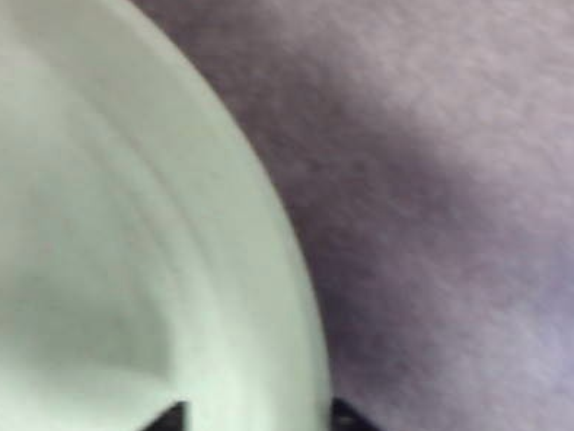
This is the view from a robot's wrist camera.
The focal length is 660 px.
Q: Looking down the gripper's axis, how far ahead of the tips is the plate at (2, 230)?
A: 2.8 centimeters.
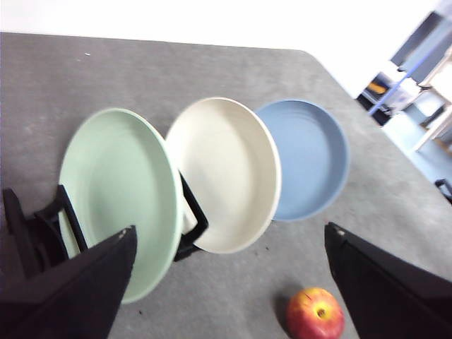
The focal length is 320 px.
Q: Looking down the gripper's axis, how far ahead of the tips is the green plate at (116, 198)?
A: 21.6 centimeters.
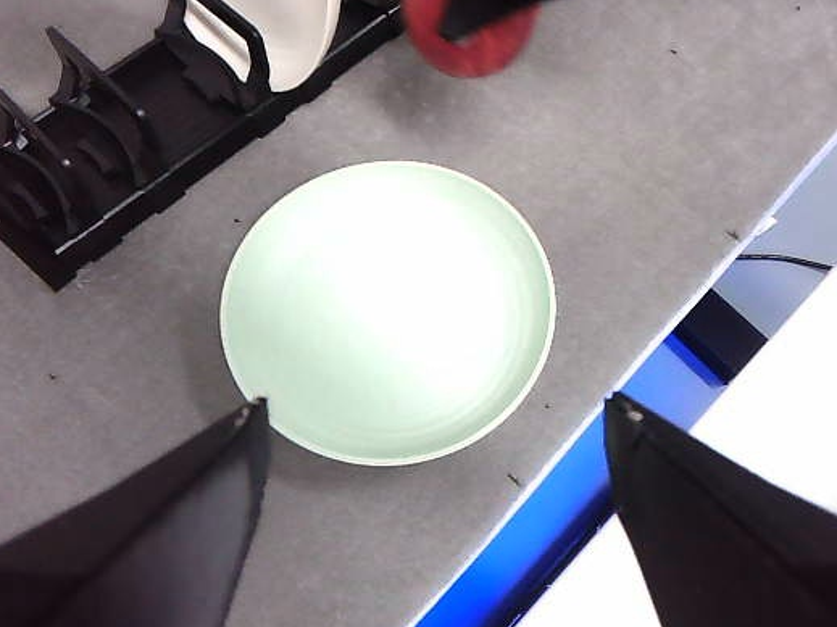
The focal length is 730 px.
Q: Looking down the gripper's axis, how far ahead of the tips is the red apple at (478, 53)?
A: 36.8 centimeters.
